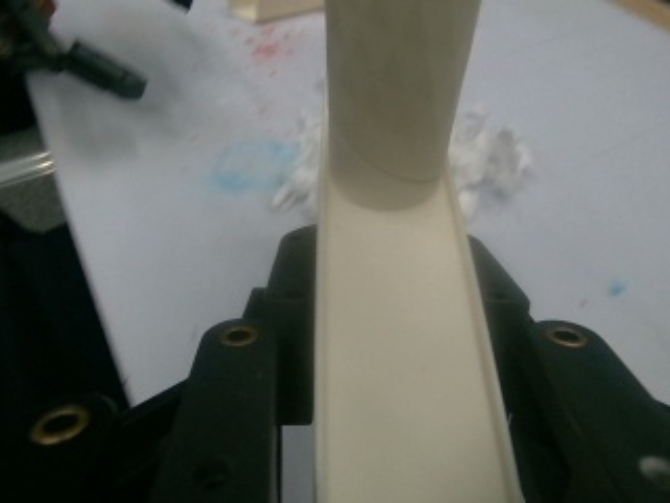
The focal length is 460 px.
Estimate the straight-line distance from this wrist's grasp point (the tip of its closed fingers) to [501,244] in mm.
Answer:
155

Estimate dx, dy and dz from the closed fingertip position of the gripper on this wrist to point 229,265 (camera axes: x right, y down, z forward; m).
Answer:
(-0.063, 0.000, 0.119)

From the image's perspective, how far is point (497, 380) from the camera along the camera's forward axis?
70 mm

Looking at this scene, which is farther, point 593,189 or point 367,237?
point 593,189

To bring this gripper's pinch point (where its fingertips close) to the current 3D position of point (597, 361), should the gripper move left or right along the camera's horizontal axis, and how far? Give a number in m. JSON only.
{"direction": "right", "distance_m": 0.028}

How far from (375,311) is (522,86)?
318 millimetres

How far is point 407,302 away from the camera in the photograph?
81 mm

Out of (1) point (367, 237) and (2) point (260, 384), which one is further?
(1) point (367, 237)

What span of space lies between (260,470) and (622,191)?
0.967 feet

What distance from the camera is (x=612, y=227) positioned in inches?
10.02

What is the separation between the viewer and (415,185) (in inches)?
3.65

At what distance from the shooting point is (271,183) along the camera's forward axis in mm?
266

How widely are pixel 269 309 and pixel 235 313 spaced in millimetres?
137

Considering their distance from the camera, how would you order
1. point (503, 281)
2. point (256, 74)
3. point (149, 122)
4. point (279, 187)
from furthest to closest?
point (256, 74)
point (149, 122)
point (279, 187)
point (503, 281)

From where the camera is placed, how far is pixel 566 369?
0.211ft

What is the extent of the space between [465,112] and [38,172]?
1.265m

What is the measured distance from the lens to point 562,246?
0.245m

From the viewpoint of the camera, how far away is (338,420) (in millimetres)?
69

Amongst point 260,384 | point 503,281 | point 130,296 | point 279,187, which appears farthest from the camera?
point 279,187

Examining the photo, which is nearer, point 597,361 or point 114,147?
point 597,361

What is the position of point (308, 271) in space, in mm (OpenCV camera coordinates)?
(-5, 4, 92)

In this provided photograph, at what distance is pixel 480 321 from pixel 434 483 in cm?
2.7

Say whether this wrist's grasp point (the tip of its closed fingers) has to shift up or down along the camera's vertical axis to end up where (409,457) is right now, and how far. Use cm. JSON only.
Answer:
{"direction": "down", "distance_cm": 2.3}

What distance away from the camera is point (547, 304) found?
223 millimetres

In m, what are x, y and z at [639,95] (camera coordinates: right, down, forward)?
(0.229, -0.117, 0.335)

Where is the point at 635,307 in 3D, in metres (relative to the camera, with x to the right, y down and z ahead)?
(0.150, 0.028, 0.224)

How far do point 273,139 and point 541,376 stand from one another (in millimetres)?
252
